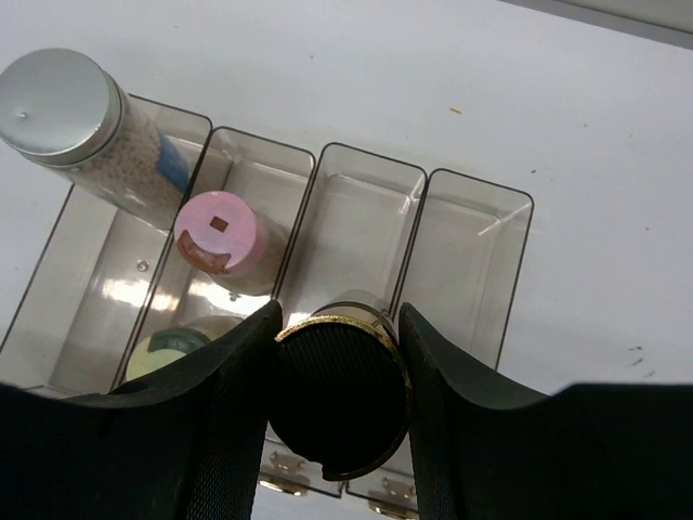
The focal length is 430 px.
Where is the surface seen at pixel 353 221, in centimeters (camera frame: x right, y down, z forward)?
(-0.2, -3.0, 35.6)

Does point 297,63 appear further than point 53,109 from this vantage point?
Yes

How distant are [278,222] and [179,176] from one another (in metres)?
0.089

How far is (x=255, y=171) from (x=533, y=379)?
0.939ft

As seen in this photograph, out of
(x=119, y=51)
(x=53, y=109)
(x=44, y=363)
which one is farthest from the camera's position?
(x=119, y=51)

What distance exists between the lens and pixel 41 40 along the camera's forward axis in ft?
1.213

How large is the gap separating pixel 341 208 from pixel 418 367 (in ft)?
0.876

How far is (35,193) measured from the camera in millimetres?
348

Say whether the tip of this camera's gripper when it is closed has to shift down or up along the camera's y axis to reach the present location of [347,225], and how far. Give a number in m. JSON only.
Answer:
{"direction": "up", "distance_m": 0.045}

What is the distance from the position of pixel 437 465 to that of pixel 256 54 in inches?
15.18

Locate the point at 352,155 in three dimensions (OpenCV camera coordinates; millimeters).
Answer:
(-3, -87, 363)

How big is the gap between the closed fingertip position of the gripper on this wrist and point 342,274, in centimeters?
20.0

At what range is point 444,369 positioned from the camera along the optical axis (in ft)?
0.284

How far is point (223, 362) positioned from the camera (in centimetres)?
9.0

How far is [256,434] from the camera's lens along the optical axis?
0.366 ft

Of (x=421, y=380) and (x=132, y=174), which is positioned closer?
(x=421, y=380)

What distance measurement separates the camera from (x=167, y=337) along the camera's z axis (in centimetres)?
23.0

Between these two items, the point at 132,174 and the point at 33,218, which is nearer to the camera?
the point at 132,174

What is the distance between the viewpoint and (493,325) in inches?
13.72

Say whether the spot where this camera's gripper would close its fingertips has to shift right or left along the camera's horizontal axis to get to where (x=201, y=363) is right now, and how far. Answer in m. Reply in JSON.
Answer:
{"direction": "left", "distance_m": 0.027}

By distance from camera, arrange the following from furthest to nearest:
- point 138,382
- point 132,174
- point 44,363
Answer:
1. point 44,363
2. point 132,174
3. point 138,382

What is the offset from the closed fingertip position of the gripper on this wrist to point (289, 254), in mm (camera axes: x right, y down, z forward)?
(-40, -21, 142)

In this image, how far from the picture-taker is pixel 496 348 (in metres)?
0.346

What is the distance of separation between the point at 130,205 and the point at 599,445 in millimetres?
302

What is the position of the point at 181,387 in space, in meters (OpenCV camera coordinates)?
(-0.031, 0.023, 0.076)

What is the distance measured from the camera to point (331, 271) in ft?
1.145

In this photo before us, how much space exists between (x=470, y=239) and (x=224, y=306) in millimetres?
210
